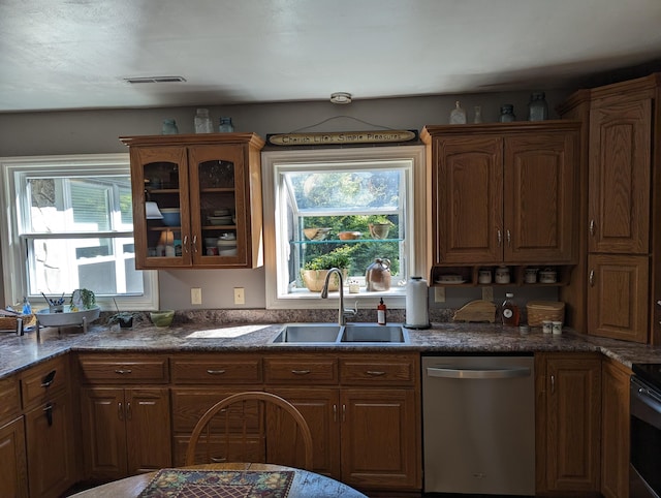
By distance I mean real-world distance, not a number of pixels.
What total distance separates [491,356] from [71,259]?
296cm

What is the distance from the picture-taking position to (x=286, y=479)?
1.38 m

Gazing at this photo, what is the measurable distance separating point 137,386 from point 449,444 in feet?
5.83

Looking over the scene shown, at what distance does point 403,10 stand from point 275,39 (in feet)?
1.96

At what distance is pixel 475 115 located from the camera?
286cm

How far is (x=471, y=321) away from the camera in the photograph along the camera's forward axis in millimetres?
2975

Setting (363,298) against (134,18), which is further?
(363,298)

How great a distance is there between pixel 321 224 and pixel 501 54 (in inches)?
62.4

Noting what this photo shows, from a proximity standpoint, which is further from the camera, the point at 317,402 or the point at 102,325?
the point at 102,325

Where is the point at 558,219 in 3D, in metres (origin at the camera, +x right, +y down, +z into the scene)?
(1.33, -0.17, 2.65)

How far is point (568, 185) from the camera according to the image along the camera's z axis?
103 inches

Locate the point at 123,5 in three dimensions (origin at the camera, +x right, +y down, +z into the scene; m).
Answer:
(-0.77, -0.91, 1.70)

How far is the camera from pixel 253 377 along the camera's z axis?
8.43ft

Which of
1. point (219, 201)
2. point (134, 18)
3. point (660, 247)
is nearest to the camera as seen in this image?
point (134, 18)

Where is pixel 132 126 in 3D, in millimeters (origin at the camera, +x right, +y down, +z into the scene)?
(-1385, -857, 3184)

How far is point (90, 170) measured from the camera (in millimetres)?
3246

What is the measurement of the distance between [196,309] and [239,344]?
774mm

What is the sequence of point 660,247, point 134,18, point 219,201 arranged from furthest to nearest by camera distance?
point 219,201, point 660,247, point 134,18

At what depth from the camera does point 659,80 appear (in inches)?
89.7

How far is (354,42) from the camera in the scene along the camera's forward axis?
82.5 inches

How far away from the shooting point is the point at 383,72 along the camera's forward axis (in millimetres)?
2525

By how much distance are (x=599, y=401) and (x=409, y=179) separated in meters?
1.71

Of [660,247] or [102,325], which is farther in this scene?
[102,325]
